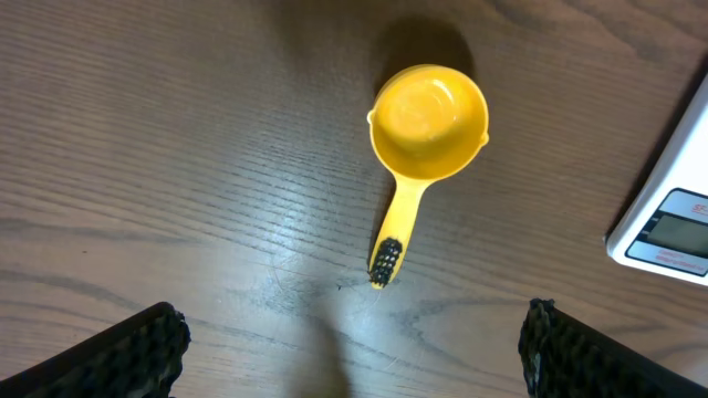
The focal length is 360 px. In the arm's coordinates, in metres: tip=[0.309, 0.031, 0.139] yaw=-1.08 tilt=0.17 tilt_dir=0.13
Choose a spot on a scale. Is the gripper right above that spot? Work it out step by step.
Scale: at (657, 241)
Spot straight below the gripper: (341, 185)
Offset right in the picture ≈ 0.214 m
Offset up in the picture ≈ -0.035 m
Picture right, in the arm's axes = (cos(yaw), sin(yaw)) = (cos(-1.08), sin(-1.08)) = (0.471, -0.882)
Picture up, in the arm's axes = (-sin(yaw), cos(yaw)) = (0.882, 0.471)
Move = offset right × picture right + offset up × picture up = 0.214 × (0.471, -0.882) + (-0.035) × (0.882, 0.471) = (0.070, -0.205) m
New position = tip + move = (0.309, 0.031) + (0.070, -0.205) = (0.379, -0.174) m
Length of the move = √(0.070² + (-0.205)²) = 0.217 m
Lined up (within 0.02 m)? 0.217 ≥ 0.02, so no
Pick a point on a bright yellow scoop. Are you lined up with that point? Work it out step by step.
Bright yellow scoop: at (428, 115)
Spot straight below the gripper: (341, 185)
Offset right in the picture ≈ 0.053 m
Offset up in the picture ≈ 0.046 m
Picture right, in the arm's axes = (cos(yaw), sin(yaw)) = (cos(-1.08), sin(-1.08)) = (0.471, -0.882)
Picture up, in the arm's axes = (-sin(yaw), cos(yaw)) = (0.882, 0.471)
Move = offset right × picture right + offset up × picture up = 0.053 × (0.471, -0.882) + 0.046 × (0.882, 0.471) = (0.066, -0.025) m
New position = tip + move = (0.309, 0.031) + (0.066, -0.025) = (0.375, 0.006) m
Length of the move = √(0.066² + (-0.025)²) = 0.071 m
Lined up (within 0.02 m)? 0.071 ≥ 0.02, so no
